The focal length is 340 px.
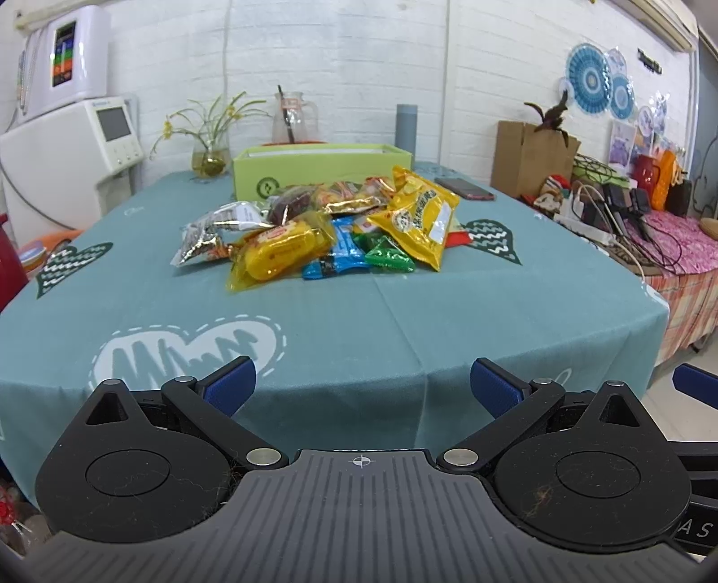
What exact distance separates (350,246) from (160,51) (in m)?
0.937

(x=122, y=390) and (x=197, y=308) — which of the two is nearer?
(x=122, y=390)

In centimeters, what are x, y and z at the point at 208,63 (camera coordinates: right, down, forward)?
(-45.8, -63.3, 74.1)

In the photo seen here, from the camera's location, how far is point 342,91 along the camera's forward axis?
2.875 feet

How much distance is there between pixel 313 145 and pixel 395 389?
0.532 meters

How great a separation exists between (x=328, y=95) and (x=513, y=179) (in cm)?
64.0

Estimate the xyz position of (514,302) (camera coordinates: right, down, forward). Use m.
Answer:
(0.145, 0.021, 0.306)

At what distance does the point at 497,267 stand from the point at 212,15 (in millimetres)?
1012

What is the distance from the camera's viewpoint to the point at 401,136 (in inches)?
33.49

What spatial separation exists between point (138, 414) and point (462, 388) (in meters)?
0.215

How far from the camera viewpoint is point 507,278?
1.143 ft

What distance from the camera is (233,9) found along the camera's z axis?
0.673 m

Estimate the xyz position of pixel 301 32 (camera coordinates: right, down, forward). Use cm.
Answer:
(-18.7, -71.8, 76.1)

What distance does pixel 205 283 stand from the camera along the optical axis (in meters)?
0.312

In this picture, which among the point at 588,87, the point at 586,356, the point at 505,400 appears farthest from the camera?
the point at 588,87

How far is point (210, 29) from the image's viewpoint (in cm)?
68.8

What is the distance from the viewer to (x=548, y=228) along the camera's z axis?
1.675 ft

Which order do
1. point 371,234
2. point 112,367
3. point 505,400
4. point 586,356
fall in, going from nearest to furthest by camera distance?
point 505,400 < point 112,367 < point 586,356 < point 371,234

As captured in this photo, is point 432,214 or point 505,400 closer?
point 505,400

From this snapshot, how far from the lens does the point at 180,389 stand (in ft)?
0.276

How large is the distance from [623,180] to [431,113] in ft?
2.651

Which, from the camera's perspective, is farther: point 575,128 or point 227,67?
point 575,128

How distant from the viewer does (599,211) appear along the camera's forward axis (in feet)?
2.361
